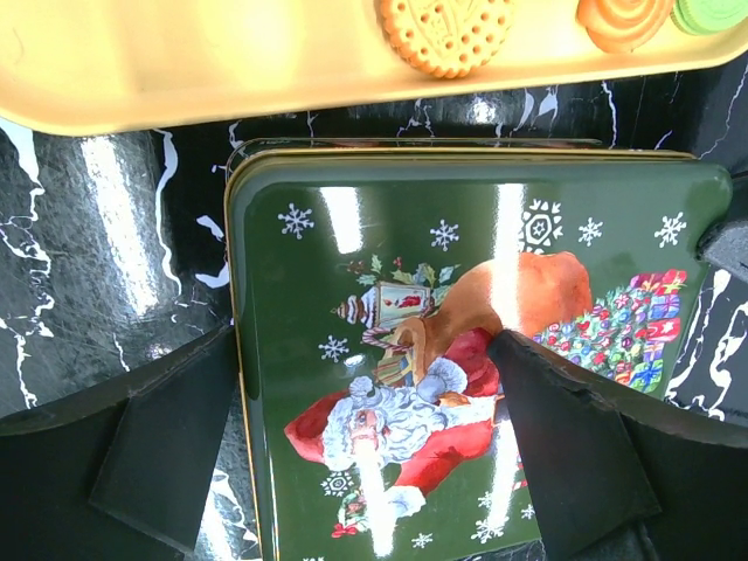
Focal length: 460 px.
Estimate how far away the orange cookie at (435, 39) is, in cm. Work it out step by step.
Actual span ≈ 4.1 cm
Opposite edges: (389, 39), (504, 39)
Span in pixels = 504 − 389 = 115 px
Distance = focal length × actual span / span in pixels = 460 × 4.1 / 115 = 16.4 cm
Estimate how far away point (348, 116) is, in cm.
17.0
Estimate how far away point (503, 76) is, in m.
0.170
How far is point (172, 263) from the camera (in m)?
0.173
